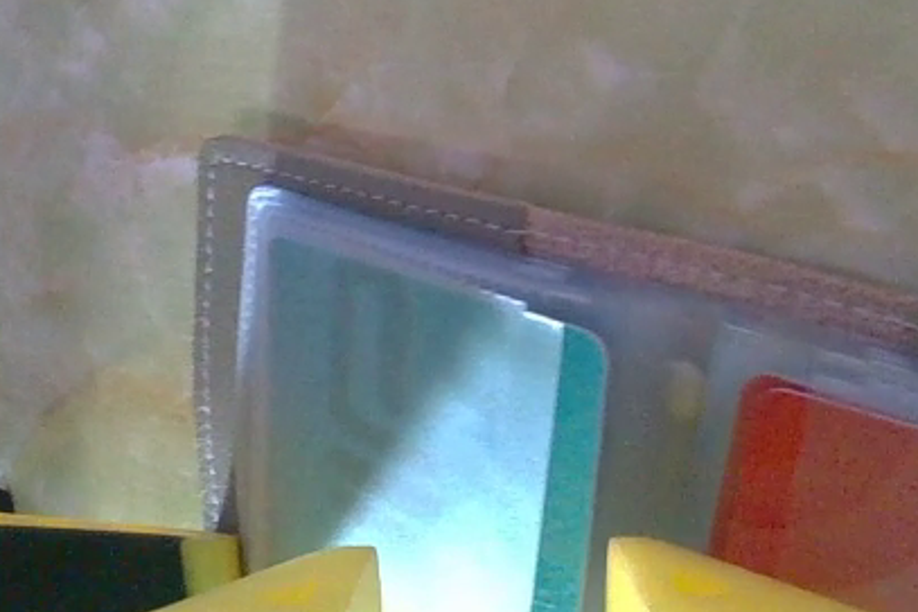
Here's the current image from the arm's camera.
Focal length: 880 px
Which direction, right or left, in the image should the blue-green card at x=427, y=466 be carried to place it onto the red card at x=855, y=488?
right

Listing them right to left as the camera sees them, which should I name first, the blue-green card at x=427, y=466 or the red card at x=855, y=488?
the red card

